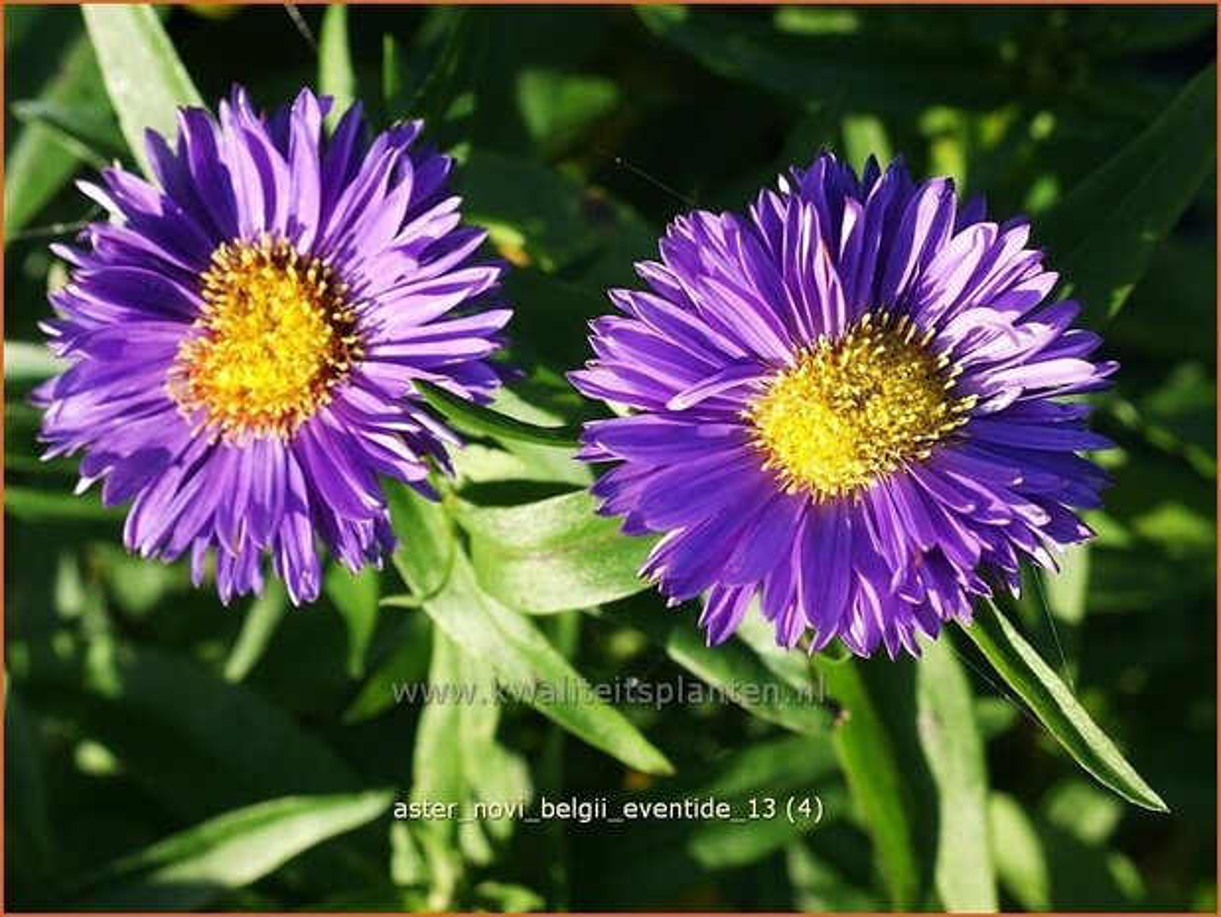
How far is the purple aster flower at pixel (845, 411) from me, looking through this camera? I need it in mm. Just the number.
165
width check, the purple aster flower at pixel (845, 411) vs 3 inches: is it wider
no
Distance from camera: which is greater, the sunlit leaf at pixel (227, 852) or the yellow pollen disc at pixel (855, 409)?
sunlit leaf
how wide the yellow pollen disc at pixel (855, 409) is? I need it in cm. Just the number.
1.5
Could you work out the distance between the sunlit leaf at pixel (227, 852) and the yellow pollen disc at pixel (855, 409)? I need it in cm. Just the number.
7.8
